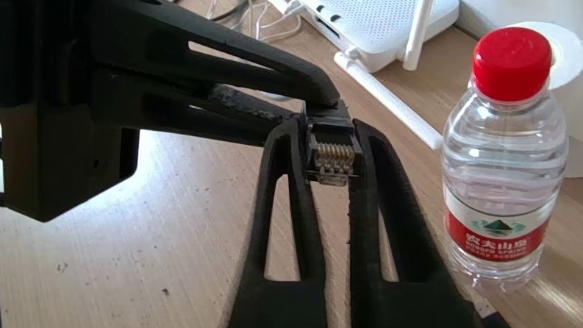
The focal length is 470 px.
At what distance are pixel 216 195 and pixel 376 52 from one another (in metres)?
0.209

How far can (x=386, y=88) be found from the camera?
0.451 m

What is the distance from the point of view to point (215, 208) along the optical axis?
1.475 feet

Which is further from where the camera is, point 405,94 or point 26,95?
point 405,94

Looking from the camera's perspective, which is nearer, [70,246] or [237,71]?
[237,71]

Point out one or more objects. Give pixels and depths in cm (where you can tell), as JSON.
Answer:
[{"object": "white paper roll", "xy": [579, 99]}, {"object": "clear plastic water bottle", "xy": [505, 179]}, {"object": "flat white plastic router", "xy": [373, 14], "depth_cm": 48.5}]

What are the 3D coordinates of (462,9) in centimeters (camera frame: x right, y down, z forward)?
(18.4, -16.6, 50.5)

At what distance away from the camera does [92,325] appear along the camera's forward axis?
41.6 cm

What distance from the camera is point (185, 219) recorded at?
0.452 metres

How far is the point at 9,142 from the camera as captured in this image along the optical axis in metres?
0.143

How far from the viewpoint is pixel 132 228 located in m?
0.465

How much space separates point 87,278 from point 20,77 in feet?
1.167

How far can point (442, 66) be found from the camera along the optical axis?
0.477 m

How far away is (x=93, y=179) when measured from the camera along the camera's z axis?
6.47 inches

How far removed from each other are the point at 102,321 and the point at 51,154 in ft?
1.036

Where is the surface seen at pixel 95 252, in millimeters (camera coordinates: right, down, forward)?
(-191, 86, 461)

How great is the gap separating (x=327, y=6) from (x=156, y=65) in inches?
15.94

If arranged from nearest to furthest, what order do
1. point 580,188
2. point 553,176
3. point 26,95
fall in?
point 26,95 → point 553,176 → point 580,188
